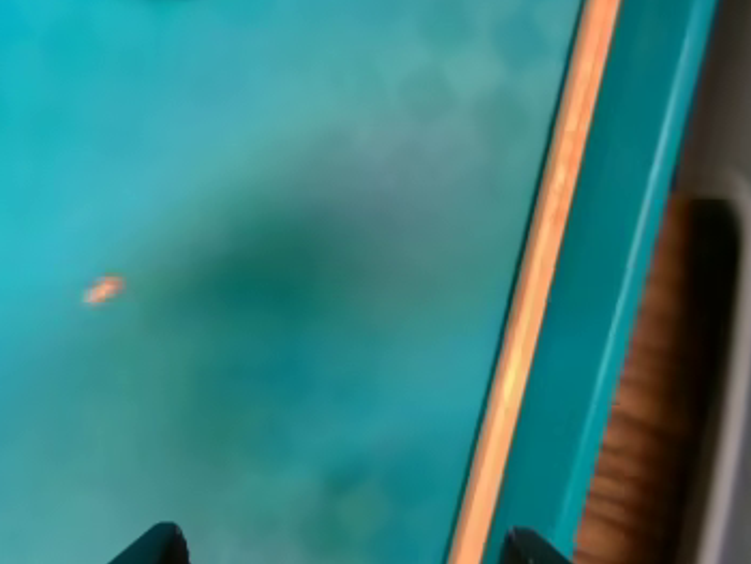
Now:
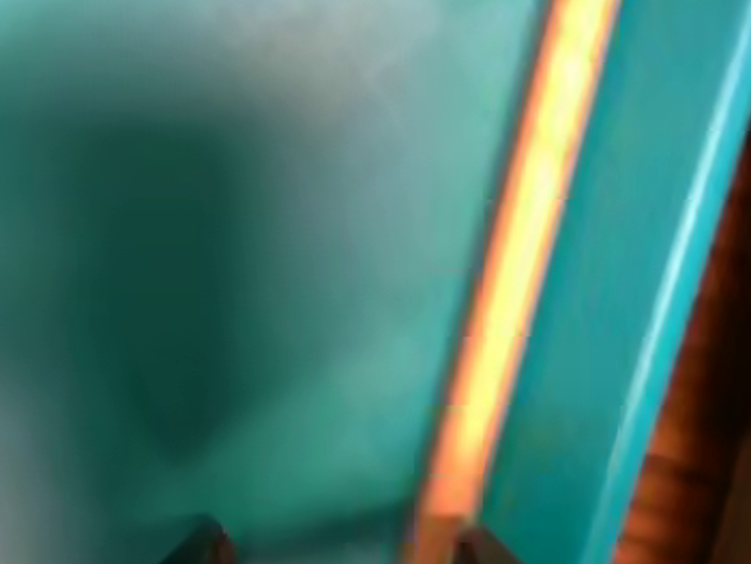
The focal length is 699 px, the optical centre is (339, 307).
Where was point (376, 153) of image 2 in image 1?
[449, 221]
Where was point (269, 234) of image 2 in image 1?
[389, 265]
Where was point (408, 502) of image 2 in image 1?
[469, 432]
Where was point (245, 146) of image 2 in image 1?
[377, 218]
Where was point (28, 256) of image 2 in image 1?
[263, 273]
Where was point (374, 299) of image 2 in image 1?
[448, 304]
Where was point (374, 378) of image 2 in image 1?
[448, 351]
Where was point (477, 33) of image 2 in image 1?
[507, 155]
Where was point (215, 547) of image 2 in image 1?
on the gripper
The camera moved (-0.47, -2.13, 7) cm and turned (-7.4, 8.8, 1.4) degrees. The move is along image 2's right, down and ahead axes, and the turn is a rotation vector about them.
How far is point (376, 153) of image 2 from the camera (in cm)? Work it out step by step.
Match in image 1: (449, 221)
Lens distortion: small
With the camera's turn undone = (449, 221) rotated by (7.4, -8.8, -1.4) degrees = (339, 127)
Disparity in x = 339 - 376 = -37 px
Pixels from centre = 339 - 339 = 0 px
Depth = (focal length * move right - pixels from centre * move ahead) / disparity = (699 * (-0.47) - 0 * 7) / (-37) = (-328.53 - 0) / (-37) = -328.53 / (-37) = 8.9 cm
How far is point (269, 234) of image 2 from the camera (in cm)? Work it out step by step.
Match in image 1: (389, 265)
Lens distortion: small
With the camera's turn undone = (389, 265) rotated by (7.4, -8.8, -1.4) degrees = (279, 173)
Disparity in y = 173 - 234 = -61 px
Pixels from centre = 173 - 307 = -134 px
Depth = (focal length * move down - pixels from centre * move ahead) / disparity = (699 * (-2.13) - (-134) * 7) / (-61) = (-1488.87 - (-938)) / (-61) = -550.87 / (-61) = 9.0 cm
